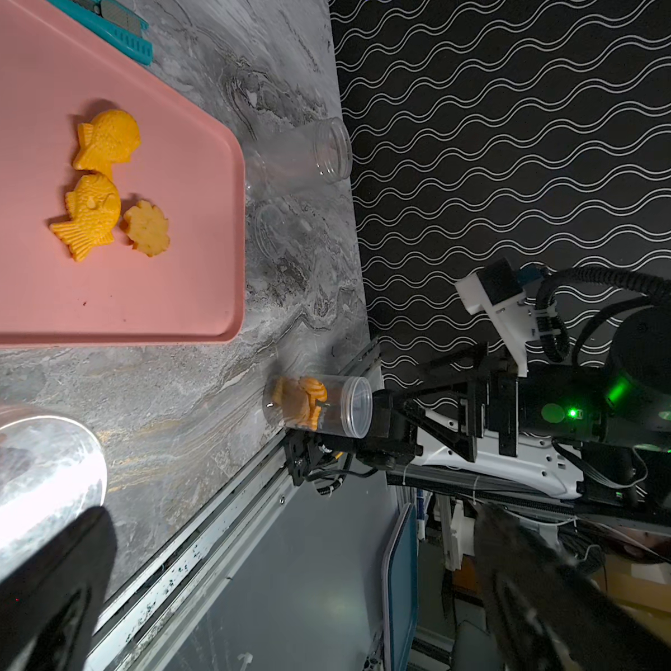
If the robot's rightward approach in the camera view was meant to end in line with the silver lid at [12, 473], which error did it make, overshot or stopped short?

Overshot.

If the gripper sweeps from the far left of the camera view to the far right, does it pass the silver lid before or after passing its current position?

Before.

